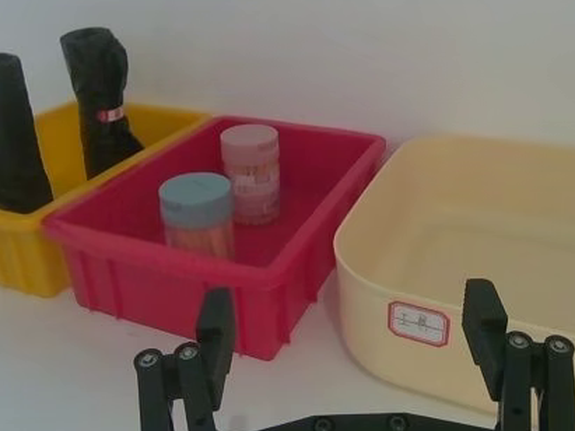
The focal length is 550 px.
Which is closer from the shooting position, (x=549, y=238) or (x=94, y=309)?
(x=94, y=309)

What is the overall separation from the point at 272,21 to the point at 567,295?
34.1cm

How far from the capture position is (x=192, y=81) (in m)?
0.563

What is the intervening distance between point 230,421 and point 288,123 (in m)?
0.295

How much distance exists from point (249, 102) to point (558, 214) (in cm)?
30.7

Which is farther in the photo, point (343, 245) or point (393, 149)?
point (393, 149)

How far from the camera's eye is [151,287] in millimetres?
357

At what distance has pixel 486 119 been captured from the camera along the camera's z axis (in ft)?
1.512

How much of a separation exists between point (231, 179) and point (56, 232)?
15.5 cm

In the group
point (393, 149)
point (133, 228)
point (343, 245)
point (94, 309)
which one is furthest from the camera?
point (393, 149)

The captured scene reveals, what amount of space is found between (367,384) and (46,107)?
0.515 m

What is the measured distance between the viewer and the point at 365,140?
19.35 inches

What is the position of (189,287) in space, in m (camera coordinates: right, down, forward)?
(-0.059, 0.043, 0.340)

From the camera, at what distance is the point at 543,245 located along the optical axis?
44.9 cm

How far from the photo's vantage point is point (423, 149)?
47.3cm

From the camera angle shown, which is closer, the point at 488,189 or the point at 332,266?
the point at 332,266

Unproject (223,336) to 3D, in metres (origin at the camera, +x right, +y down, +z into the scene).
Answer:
(-0.018, 0.033, 0.157)

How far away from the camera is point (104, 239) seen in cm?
35.2

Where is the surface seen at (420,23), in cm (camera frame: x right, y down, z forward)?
(11.2, -16.2, 44.6)

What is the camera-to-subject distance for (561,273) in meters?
0.417

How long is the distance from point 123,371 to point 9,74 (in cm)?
22.1

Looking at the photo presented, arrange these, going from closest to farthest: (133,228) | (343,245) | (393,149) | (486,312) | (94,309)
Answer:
(486,312) → (343,245) → (94,309) → (133,228) → (393,149)

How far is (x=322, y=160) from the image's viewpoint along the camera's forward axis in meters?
0.516
